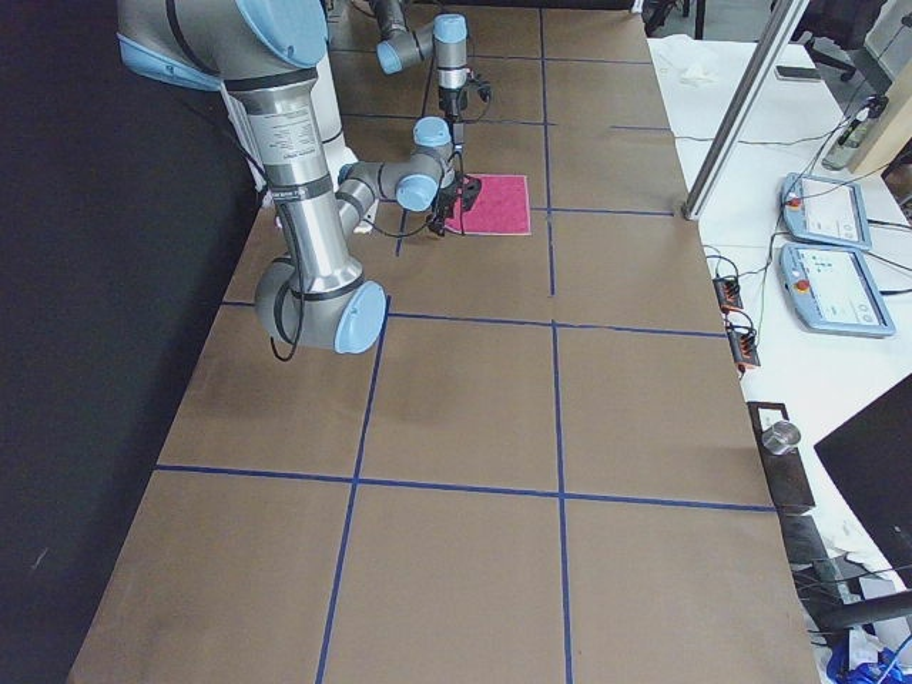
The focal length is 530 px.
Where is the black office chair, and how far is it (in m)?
(847, 26), 2.976 m
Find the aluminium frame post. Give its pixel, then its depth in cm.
(780, 34), 102.5 cm
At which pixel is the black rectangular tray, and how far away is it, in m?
(790, 486), 1.058 m
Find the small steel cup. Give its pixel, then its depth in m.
(781, 438), 1.097 m
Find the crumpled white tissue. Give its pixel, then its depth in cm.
(697, 79), 203.8 cm
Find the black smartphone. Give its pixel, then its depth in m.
(788, 71), 2.065 m
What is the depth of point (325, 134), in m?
1.252
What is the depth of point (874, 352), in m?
1.319
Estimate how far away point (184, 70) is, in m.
0.645
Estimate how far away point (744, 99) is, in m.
1.146
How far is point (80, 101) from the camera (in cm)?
85.7
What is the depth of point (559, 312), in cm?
126.2
